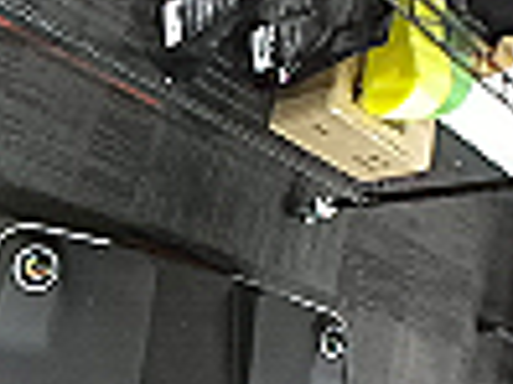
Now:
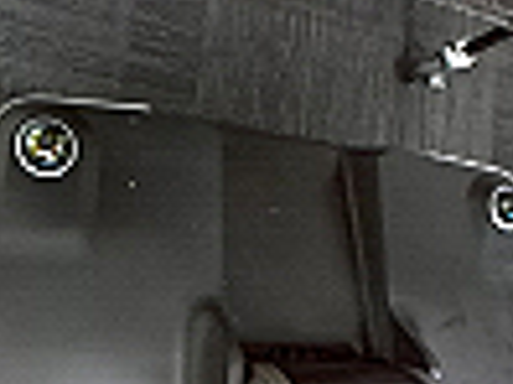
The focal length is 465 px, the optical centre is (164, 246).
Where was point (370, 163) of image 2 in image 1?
[251, 297]
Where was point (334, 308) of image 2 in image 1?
out of view
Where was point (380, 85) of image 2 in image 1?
[270, 213]
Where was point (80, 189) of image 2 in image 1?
[54, 302]
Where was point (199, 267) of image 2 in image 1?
[127, 367]
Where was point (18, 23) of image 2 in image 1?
[0, 115]
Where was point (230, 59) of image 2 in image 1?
[165, 175]
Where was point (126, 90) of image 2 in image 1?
[81, 189]
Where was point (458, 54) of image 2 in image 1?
[326, 205]
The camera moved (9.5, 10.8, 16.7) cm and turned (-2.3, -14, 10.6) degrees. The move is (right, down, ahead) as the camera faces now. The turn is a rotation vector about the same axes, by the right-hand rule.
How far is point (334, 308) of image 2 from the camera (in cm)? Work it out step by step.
Match in image 1: out of view, so can't triangulate
Depth ≈ 50.2 cm
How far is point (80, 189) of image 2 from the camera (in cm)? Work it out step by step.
Match in image 1: (54, 302)
Lens distortion: small
Corrected for the turn = (54, 302) rotated by (2.3, 14, -10.6) degrees = (179, 290)
Disparity in y = 290 − 189 = 101 px
Pixels from centre = 290 − 246 = 44 px
Depth = (focal length × move down − pixels from centre × move ahead) / disparity = (465 × 10.8 − 44 × 16.7) / 101 = (5022 − 734.8) / 101 = 4287.2 / 101 = 42.4 cm
